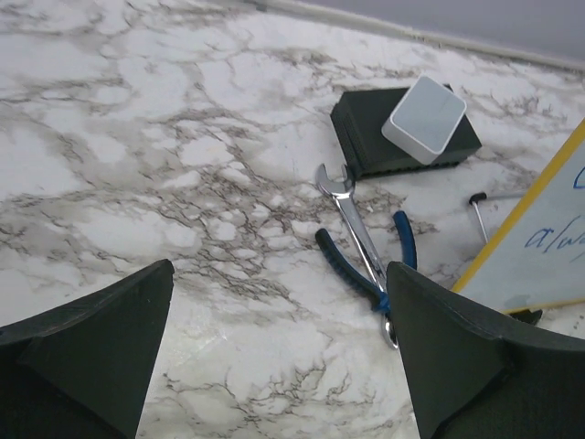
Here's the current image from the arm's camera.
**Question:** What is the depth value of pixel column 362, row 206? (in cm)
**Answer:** about 42.5 cm

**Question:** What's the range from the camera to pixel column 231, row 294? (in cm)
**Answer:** about 35.2 cm

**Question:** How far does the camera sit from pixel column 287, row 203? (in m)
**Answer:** about 0.404 m

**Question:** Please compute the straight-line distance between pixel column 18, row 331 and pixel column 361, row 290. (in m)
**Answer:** about 0.336 m

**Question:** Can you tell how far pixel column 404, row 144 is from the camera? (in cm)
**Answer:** about 39.9 cm

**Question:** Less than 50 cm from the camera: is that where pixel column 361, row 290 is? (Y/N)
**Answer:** Y

